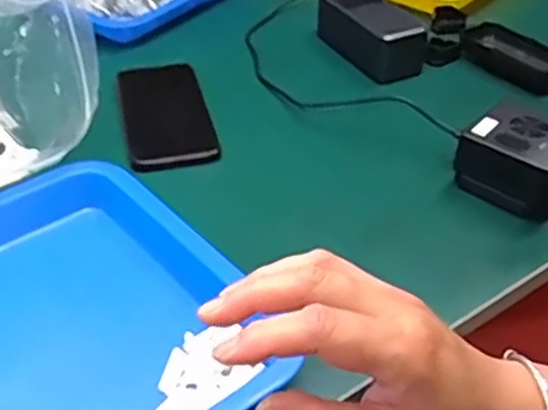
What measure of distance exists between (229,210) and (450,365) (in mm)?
330

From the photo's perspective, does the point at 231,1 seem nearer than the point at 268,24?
No

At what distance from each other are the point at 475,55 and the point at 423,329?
51.3 cm

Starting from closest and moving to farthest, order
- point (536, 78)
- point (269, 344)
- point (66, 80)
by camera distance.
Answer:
point (269, 344) < point (66, 80) < point (536, 78)

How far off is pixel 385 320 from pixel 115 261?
26.9 cm

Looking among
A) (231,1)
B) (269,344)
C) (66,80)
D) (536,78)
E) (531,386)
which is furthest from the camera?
(231,1)

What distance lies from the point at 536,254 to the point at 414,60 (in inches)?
10.84

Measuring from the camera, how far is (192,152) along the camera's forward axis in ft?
2.009

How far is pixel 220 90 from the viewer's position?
0.705m

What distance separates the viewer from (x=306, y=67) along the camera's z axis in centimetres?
71.6

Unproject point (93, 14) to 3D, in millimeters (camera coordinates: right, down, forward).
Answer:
(-194, -204, 782)

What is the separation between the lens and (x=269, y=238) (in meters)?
0.593

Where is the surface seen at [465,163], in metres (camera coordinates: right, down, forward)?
(0.149, -0.032, 0.565)

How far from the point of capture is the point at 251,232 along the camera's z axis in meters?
0.601

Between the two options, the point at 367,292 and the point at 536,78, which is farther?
the point at 536,78

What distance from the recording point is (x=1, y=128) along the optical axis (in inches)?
24.67

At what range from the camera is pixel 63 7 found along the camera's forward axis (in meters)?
0.571

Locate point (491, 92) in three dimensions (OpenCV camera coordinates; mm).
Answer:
(207, -107, 693)

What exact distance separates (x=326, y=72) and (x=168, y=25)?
232 millimetres

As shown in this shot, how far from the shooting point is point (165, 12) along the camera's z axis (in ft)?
2.668

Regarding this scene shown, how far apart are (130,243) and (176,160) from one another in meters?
0.108

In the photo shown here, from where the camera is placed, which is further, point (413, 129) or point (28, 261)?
point (413, 129)

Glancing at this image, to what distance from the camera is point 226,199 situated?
60.2cm
